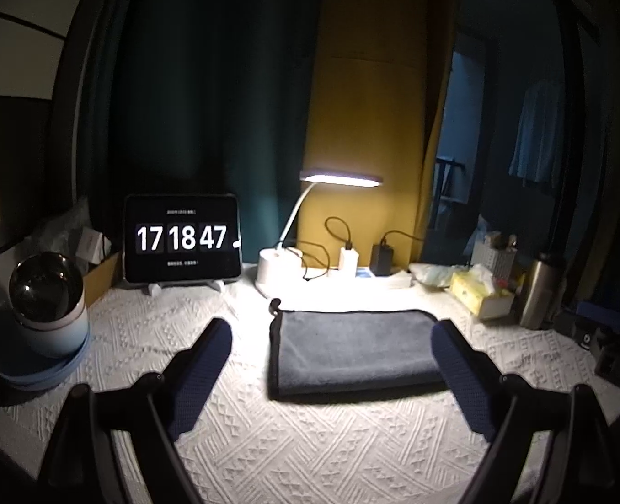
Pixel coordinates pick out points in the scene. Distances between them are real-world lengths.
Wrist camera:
The straight-line distance between pixel (278,206) and pixel (141,318) is 0.382 m.
Measured in 3D, the distance from pixel (260,465) to pixel (206,255) is 0.428 m.
Between pixel (141,318) and pixel (93,179), the one that comes first in depth is pixel (141,318).
The camera is separated from pixel (278,206) by 0.635 m.
Given pixel (206,255) and pixel (260,465), the farther one from the lens is pixel (206,255).
Along the camera's viewing axis, pixel (485,83) is 1.816 m out.
The distance separating pixel (402,384) and pixel (485,83) is roughly 2.668 m.
The estimated depth of pixel (402,384) from the camera is 0.334 m.
